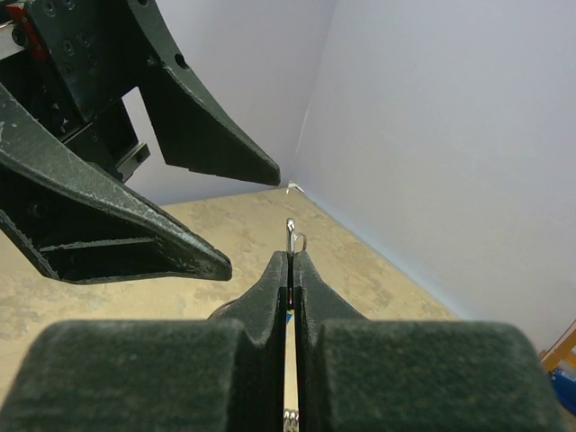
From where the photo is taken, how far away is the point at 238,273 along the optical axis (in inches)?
25.39

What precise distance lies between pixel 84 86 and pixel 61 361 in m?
0.17

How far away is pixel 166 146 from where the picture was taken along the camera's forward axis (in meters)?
0.21

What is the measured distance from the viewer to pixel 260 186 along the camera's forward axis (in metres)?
0.97

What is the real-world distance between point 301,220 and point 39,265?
28.19 inches

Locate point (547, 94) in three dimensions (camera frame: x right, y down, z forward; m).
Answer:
(0.395, -0.197, 0.543)

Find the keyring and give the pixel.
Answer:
[291,236]

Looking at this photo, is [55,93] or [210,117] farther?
[210,117]

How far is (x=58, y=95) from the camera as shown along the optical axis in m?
0.16

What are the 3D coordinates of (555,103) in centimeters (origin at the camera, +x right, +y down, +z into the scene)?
(40.2, -18.1, 53.6)

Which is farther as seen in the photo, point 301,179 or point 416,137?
point 301,179

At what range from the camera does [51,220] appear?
5.83 inches

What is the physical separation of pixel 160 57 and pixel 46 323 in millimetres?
459

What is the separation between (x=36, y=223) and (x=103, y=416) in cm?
14.4

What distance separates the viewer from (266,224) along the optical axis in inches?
31.71

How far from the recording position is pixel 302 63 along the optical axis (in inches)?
33.73

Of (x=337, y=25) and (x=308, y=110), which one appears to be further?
(x=308, y=110)

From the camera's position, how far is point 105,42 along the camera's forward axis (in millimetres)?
167
